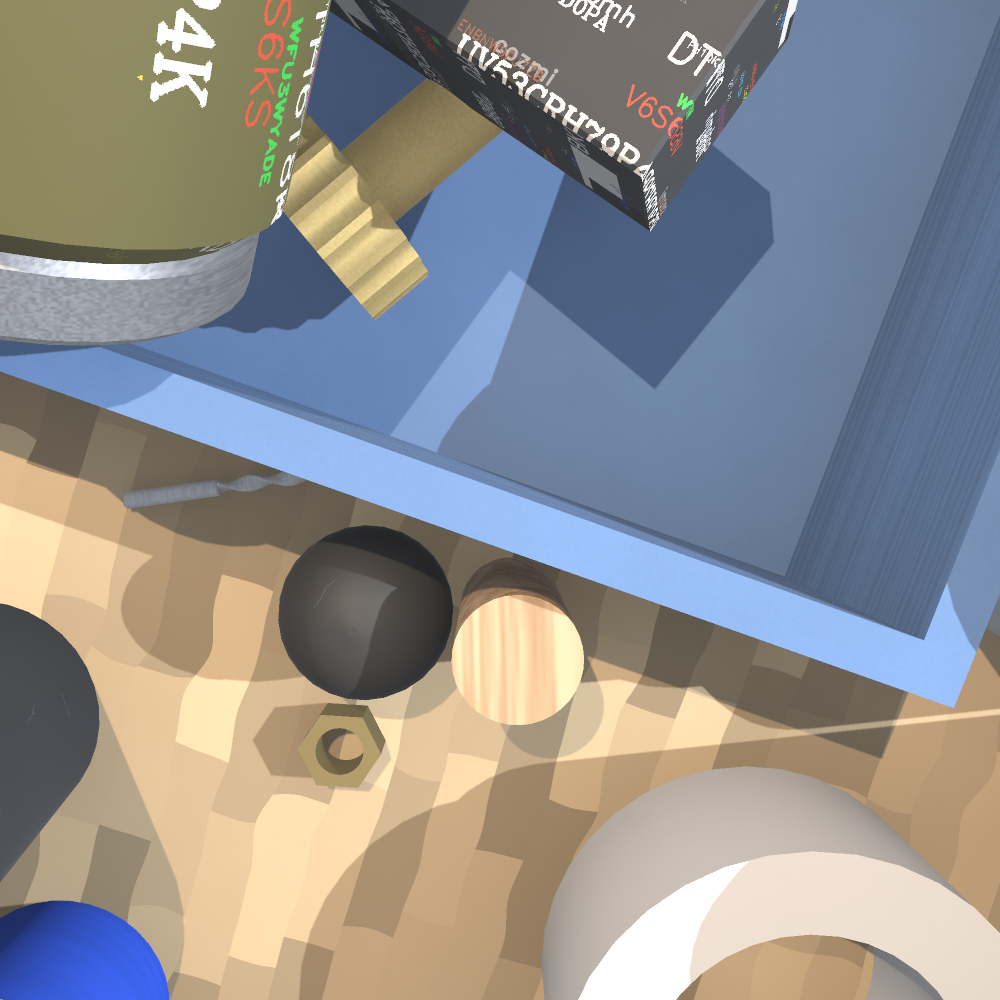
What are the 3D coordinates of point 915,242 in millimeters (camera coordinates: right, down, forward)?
(109, -68, 217)

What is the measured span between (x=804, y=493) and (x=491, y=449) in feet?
0.281

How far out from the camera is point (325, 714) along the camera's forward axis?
0.219m

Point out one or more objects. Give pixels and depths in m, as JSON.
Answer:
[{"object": "nut", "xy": [333, 766], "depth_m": 0.224}]

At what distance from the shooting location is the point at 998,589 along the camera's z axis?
5.99 inches

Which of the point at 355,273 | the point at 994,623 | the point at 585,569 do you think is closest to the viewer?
the point at 585,569

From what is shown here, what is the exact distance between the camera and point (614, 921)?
19.0 cm

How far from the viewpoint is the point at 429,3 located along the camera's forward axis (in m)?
0.146

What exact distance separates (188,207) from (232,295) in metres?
0.030

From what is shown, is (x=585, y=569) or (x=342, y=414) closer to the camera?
(x=585, y=569)

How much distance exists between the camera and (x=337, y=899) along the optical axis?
0.232 meters

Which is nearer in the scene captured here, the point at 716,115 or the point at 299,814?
the point at 716,115

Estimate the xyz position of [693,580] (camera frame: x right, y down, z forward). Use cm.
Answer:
(3.6, 1.5, 15.1)

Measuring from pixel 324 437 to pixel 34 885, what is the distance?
17.6 cm

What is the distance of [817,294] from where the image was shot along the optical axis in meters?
0.219

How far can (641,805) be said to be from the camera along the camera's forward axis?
0.226 metres

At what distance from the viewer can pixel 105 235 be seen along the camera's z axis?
11.7cm

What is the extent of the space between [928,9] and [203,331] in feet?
0.680
